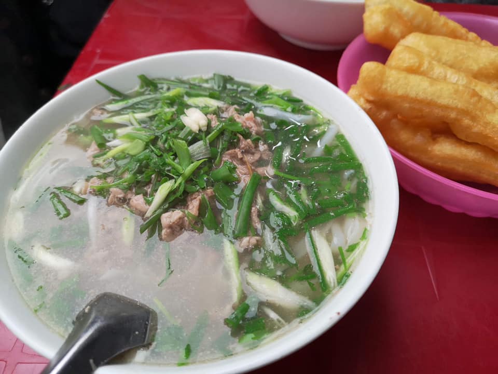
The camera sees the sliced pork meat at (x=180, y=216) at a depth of 257 mm.
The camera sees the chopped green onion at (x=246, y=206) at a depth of 264 mm.
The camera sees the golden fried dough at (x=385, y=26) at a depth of 317 mm.
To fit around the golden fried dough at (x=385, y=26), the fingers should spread 31 mm.
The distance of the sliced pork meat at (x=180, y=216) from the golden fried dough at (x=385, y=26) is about 179 mm.
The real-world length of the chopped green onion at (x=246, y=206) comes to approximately 35 mm.
